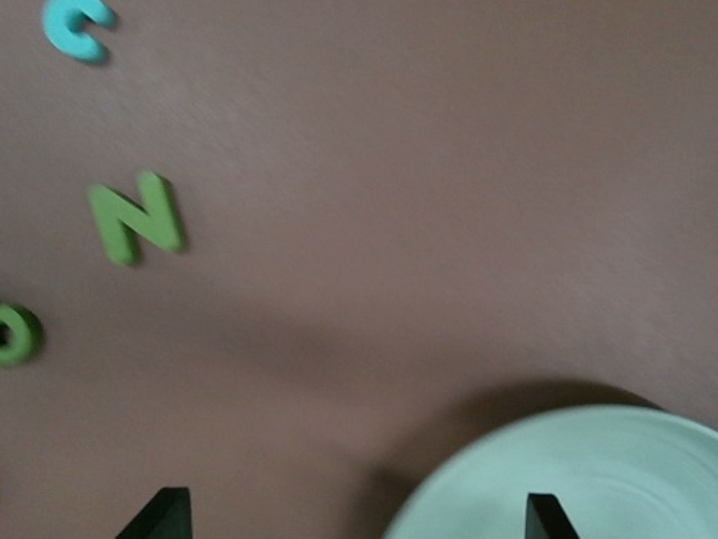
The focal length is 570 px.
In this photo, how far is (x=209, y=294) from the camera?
24.3 centimetres

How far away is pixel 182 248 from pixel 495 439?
0.491 ft

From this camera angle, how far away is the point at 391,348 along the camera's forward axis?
0.242 metres

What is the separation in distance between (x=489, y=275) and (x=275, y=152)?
4.06 inches

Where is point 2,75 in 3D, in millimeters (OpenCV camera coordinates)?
(-143, -77, 241)

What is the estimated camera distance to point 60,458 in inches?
9.78

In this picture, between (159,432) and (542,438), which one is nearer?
(542,438)

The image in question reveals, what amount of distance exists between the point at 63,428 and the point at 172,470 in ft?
0.163

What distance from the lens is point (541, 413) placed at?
0.242 meters

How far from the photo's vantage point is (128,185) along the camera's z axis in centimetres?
24.2

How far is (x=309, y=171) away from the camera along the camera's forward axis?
0.240m

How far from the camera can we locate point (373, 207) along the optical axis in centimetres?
24.0

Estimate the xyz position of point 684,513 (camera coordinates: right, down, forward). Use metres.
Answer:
(0.145, 0.108, 0.237)

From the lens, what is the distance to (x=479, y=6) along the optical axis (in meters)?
0.235

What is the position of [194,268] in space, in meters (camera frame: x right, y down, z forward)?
(-0.068, 0.000, 0.243)

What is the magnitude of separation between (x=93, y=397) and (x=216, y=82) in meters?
0.142

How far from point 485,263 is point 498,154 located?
0.046m

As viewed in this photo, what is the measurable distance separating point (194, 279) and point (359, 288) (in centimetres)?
6.9

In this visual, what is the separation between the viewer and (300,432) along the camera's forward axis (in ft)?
0.804
